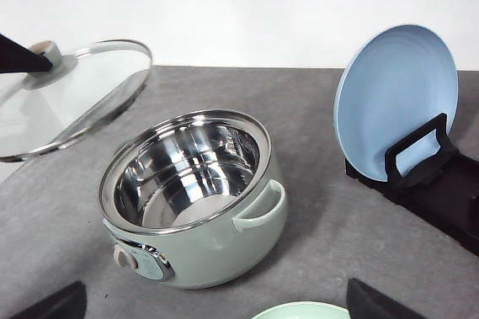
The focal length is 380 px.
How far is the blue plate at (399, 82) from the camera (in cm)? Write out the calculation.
Actual size: about 19.2 cm
Edges: (339, 141), (451, 54)
Size in pixels = sqrt((451 - 339)^2 + (141 - 54)^2) = 142 px
Depth = focal length * actual size / size in pixels = 380 * 19.2 / 142 = 51.4 cm
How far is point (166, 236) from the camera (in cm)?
42.3
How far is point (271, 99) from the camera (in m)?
0.790
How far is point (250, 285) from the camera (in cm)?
50.0
